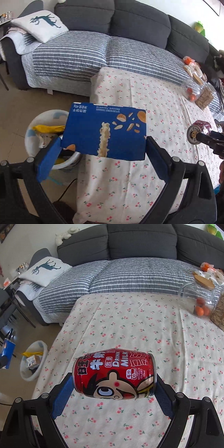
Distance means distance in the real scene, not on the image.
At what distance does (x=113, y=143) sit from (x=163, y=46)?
1110mm

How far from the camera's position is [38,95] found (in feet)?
2.240

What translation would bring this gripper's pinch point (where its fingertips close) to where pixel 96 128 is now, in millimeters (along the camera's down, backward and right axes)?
(-13, 22, -4)

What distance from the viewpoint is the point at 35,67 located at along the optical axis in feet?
1.579

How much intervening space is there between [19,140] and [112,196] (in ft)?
2.108

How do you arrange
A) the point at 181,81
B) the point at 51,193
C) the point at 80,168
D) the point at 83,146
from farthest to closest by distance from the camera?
1. the point at 181,81
2. the point at 51,193
3. the point at 80,168
4. the point at 83,146

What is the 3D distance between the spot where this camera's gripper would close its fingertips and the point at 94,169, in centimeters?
14.4

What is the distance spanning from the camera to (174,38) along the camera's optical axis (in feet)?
2.432

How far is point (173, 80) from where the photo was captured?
0.530 m

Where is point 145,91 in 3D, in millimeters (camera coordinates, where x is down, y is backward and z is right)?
(-85, -428, 141)

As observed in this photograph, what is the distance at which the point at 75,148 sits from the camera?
0.099 m

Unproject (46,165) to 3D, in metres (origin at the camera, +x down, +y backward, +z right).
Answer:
(0.045, -0.067, -0.053)

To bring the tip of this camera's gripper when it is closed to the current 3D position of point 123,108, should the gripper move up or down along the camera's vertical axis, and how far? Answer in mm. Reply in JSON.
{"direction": "up", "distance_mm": 35}

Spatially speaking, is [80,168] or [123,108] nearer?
[123,108]

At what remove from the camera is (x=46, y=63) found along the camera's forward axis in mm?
471

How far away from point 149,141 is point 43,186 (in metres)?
0.597

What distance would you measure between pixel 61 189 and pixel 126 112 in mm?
556

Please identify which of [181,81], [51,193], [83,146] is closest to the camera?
[83,146]

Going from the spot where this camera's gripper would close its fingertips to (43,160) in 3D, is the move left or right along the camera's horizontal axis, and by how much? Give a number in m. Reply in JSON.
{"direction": "left", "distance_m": 0.041}

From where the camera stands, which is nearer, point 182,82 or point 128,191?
point 128,191

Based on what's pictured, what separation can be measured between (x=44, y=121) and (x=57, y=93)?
1.650ft

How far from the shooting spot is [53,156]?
0.082 m

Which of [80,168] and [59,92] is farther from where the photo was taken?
[59,92]

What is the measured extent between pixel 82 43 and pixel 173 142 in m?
0.649

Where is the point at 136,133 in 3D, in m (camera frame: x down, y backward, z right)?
(0.023, -0.107, 0.026)

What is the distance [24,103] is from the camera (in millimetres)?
613

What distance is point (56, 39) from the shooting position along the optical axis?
49.9cm
